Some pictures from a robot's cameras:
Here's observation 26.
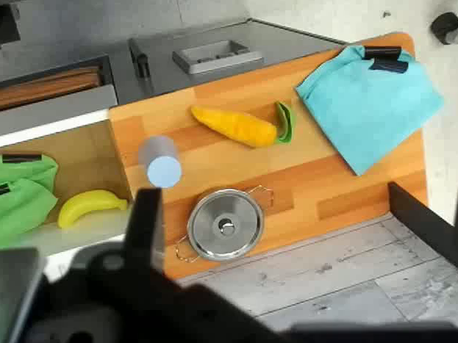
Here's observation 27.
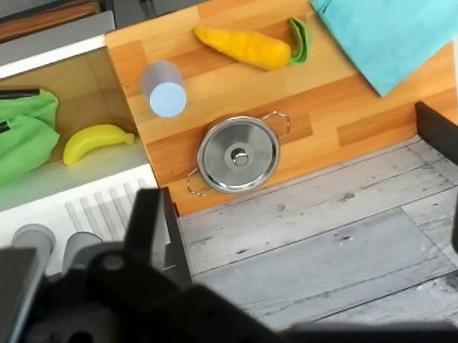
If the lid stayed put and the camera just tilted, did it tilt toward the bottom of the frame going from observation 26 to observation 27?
Yes
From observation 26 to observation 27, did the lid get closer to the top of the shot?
Yes
